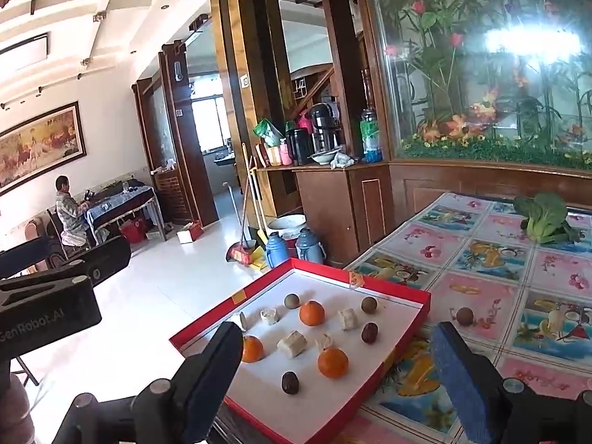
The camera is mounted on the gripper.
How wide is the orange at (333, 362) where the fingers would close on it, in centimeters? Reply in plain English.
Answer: The orange at (333, 362) measures 3.2 centimeters across.
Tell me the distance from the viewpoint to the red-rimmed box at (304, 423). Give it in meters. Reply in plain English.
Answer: Seen from the camera, the red-rimmed box at (304, 423) lies at a depth of 0.249 meters.
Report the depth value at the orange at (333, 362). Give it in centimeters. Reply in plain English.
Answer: The orange at (333, 362) lies at roughly 29.1 centimeters from the camera.
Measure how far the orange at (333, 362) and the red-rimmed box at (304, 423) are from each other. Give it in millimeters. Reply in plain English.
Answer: The Euclidean distance from the orange at (333, 362) to the red-rimmed box at (304, 423) measures 71 millimeters.
